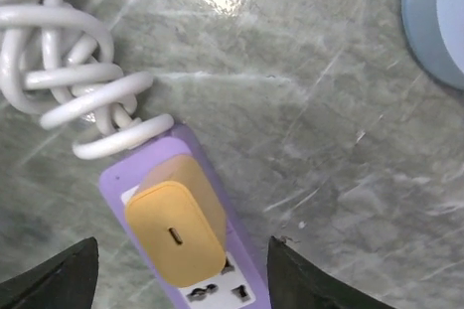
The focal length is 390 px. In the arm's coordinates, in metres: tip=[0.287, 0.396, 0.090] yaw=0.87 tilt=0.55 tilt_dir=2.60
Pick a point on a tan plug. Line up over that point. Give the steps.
Tan plug: pixel (174, 214)
Going straight down, the gripper lands at: (180, 248)
Gap right in the picture ≈ -0.002 m
Gap up in the picture ≈ 0.014 m
Picture right, in the arm's axes = (cos(yaw), sin(yaw)) = (cos(0.87), sin(0.87)) = (0.645, 0.764)
Picture up, in the arm's axes = (-sin(yaw), cos(yaw)) = (-0.764, 0.645)
Move = gap right * picture right + gap up * picture up = -0.002 * (0.645, 0.764) + 0.014 * (-0.764, 0.645) = (-0.012, 0.008) m
Goal = tip + move = (0.287, 0.396) + (-0.012, 0.008) = (0.275, 0.404) m
Distance to move = sqrt((-0.012)^2 + 0.008^2) = 0.014 m
Lined up before the move (within 0.02 m)? 0.014 < 0.02, so yes
